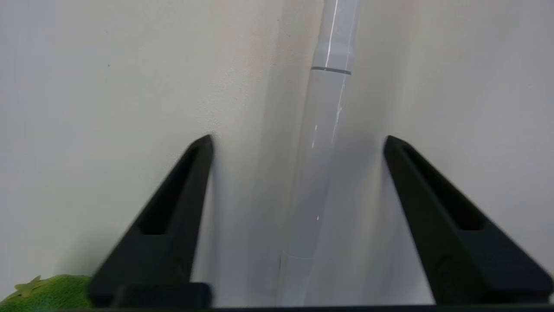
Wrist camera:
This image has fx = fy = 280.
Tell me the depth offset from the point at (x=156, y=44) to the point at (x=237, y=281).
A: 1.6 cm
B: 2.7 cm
B
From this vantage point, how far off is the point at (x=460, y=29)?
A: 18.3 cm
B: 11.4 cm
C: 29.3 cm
B
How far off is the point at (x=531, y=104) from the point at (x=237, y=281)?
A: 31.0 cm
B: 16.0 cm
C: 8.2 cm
B
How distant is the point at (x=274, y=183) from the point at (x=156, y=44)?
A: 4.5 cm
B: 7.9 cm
B
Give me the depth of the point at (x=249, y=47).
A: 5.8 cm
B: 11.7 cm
B
